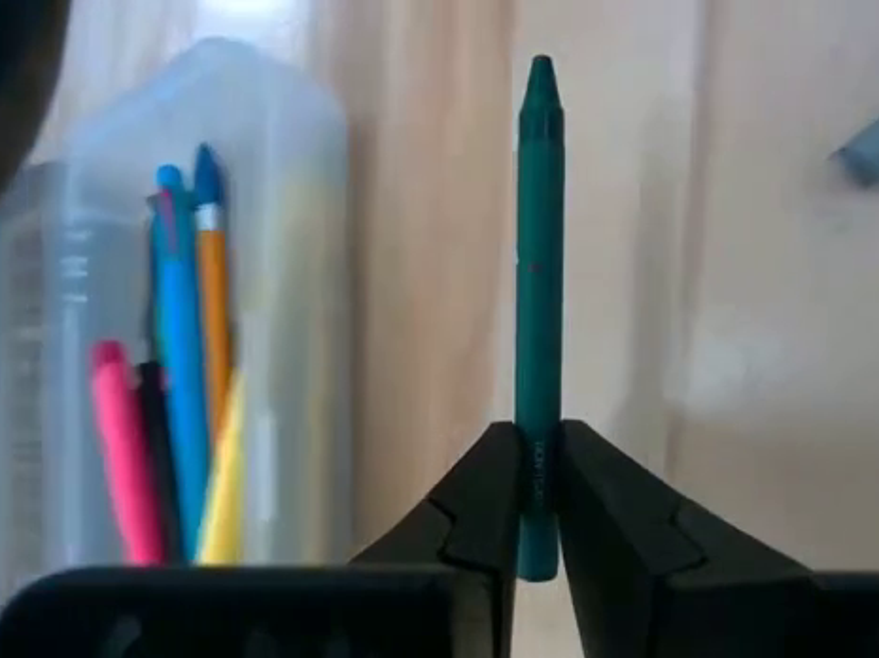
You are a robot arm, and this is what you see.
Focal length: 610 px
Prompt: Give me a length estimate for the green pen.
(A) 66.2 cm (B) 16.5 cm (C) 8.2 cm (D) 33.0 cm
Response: (C) 8.2 cm

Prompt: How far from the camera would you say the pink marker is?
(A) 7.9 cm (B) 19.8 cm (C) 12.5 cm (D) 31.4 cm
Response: (B) 19.8 cm

